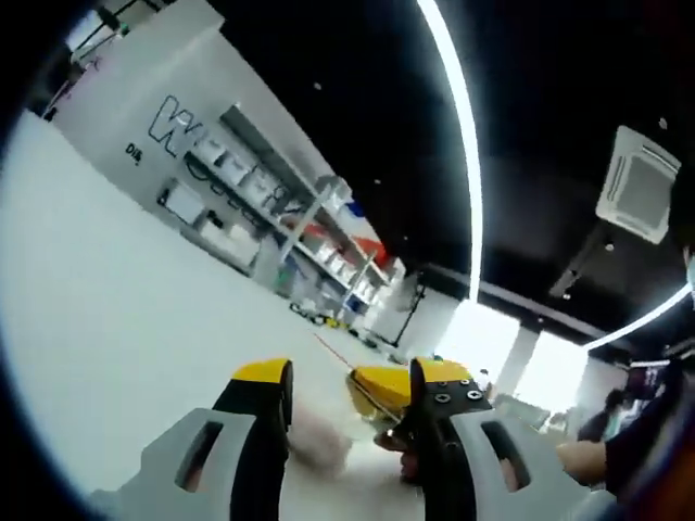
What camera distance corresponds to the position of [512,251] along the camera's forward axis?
9.976 feet

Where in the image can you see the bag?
(317, 440)

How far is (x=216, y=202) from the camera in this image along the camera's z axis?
2262 mm

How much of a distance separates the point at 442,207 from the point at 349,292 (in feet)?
6.367

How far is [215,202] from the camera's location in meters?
2.248

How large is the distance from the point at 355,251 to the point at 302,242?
0.941m

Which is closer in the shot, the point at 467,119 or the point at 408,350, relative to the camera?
the point at 467,119

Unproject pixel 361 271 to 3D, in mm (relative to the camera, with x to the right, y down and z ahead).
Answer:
(144, 175, 3765)

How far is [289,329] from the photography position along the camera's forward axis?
2.048ft

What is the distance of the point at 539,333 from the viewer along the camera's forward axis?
387.6 cm

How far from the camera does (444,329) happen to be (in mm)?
5066

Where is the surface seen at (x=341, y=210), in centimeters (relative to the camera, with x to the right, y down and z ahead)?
(-15.5, -73.8, 328.4)

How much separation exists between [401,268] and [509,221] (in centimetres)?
307.1

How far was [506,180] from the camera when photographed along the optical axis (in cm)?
205.5

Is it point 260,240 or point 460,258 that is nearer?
point 260,240

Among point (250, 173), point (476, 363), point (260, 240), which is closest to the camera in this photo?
point (250, 173)

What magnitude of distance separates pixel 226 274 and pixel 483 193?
284.4cm

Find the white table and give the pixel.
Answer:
(109, 315)

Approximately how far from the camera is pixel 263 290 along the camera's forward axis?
1020mm
